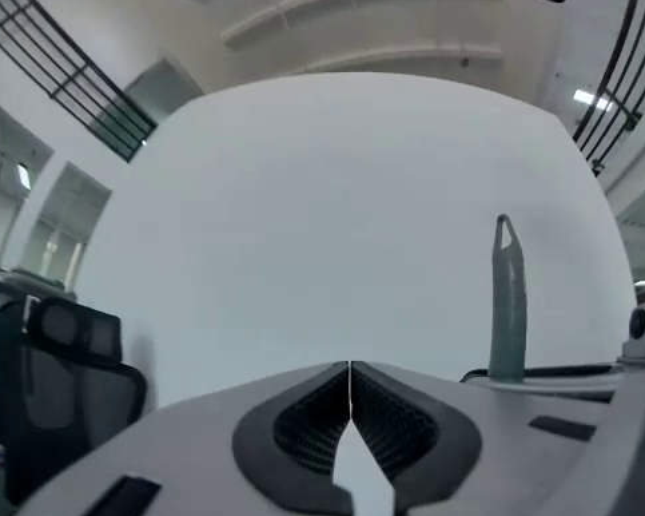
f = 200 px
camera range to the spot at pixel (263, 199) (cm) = 74.0
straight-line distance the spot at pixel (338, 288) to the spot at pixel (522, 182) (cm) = 64.6
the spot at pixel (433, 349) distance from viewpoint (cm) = 38.6
